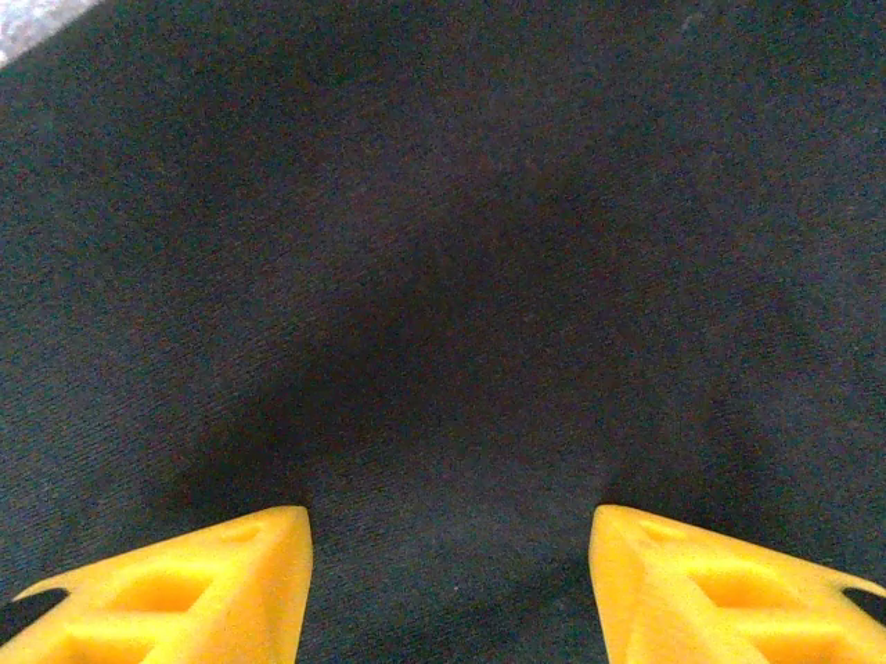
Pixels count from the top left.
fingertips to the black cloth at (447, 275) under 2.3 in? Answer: yes
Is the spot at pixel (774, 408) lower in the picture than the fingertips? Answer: no
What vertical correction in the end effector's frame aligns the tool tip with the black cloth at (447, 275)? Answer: 1.7 in up
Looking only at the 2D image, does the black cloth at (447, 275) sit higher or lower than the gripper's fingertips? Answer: higher
